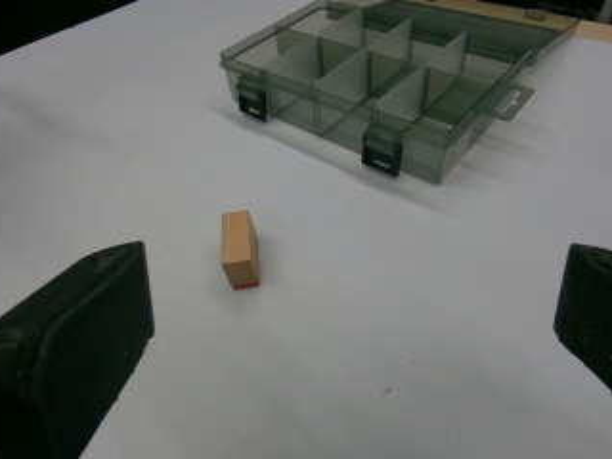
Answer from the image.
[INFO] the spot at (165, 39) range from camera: 45.6 cm
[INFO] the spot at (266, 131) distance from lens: 32.2 cm
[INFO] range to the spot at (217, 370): 19.6 cm
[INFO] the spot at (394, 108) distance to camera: 27.4 cm
